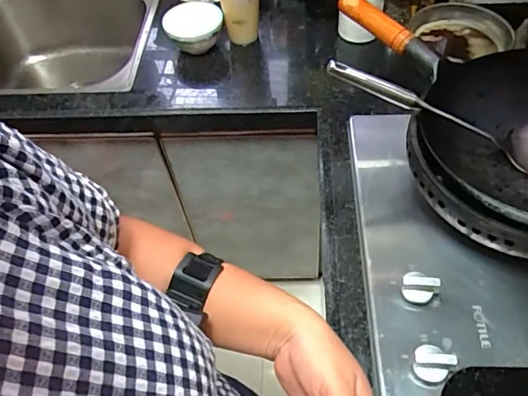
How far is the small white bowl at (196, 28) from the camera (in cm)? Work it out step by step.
Endpoints: (162, 26), (222, 26)
Actual size ≈ 11.7 cm
Apparent size = 222 − 162 = 60 px
Focal length ≈ 480 px
Distance = focal length × actual size ÷ apparent size = 480 × 11.7 ÷ 60 = 93.6 cm
